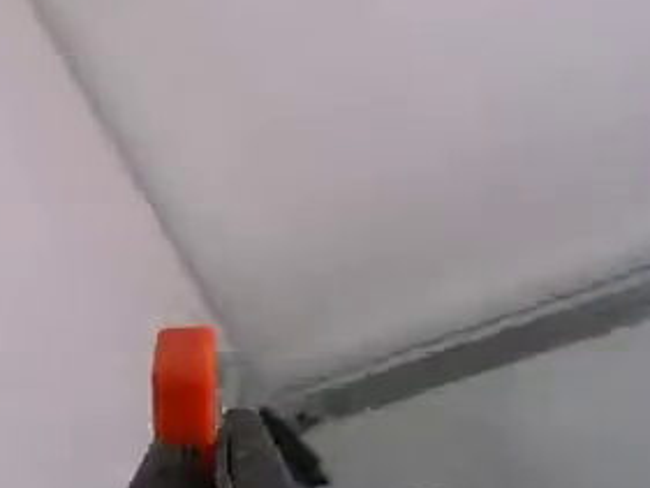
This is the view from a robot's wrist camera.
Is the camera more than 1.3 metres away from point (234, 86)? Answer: No.
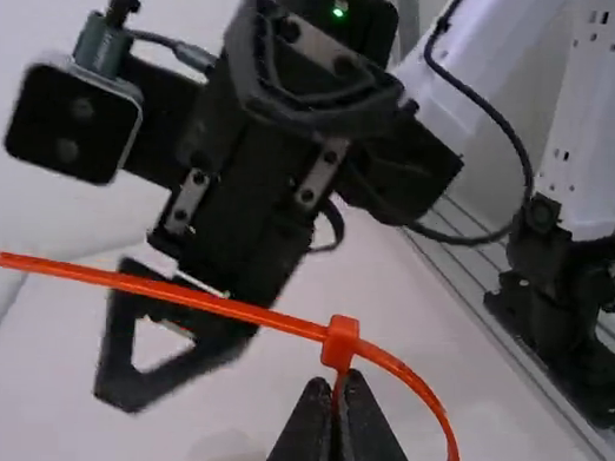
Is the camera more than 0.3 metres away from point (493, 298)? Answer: Yes.
